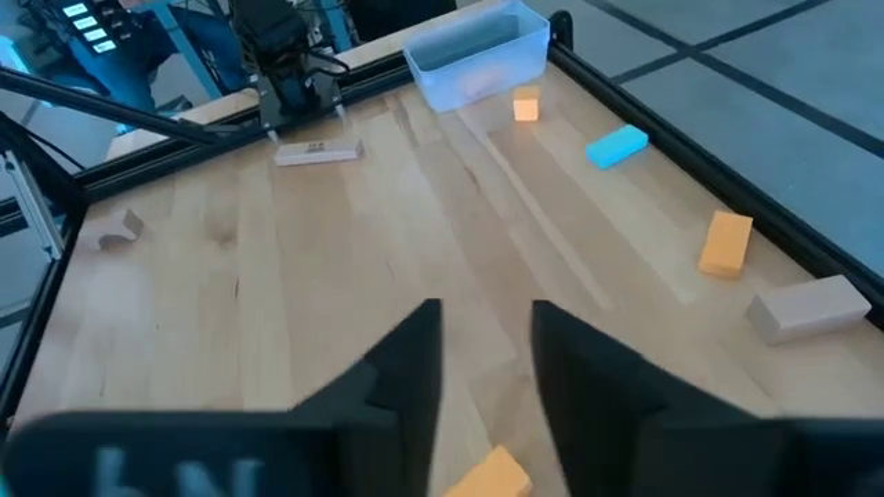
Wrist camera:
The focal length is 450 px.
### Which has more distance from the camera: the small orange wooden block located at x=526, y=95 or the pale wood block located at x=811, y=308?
the small orange wooden block

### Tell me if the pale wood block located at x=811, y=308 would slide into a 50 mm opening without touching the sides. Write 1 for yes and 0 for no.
1

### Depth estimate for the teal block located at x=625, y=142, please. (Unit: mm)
approximately 490 mm

